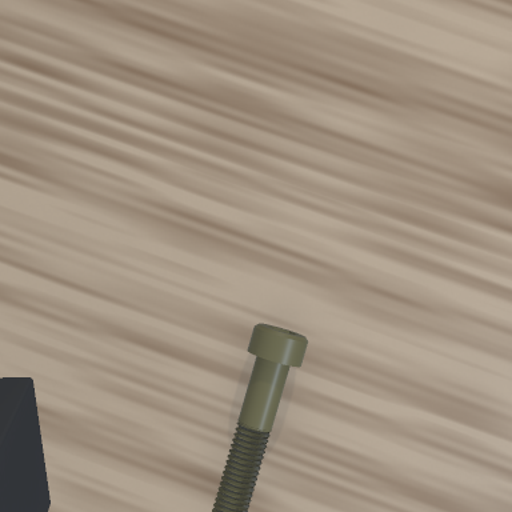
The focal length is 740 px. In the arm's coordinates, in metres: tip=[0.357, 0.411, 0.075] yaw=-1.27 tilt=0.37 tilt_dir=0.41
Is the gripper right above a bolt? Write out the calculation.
Bolt: pixel (256, 419)
Where the gripper would land: (288, 359)
Gap right in the picture ≈ -0.008 m
Gap up in the picture ≈ -0.017 m
Picture right, in the arm's axes = (cos(yaw), sin(yaw)) = (cos(-1.27), sin(-1.27)) = (0.296, -0.955)
Picture up, in the arm's axes = (-sin(yaw), cos(yaw)) = (0.955, 0.296)
Move = gap right × picture right + gap up × picture up = -0.008 × (0.296, -0.955) + (-0.017) × (0.955, 0.296) = (-0.019, 0.003) m
New position = tip + move = (0.357, 0.411) + (-0.019, 0.003) = (0.338, 0.414) m
Distance to move = √((-0.019)² + 0.003²) = 0.019 m
Lined up (within 0.02 m)? 0.019 < 0.02, so yes
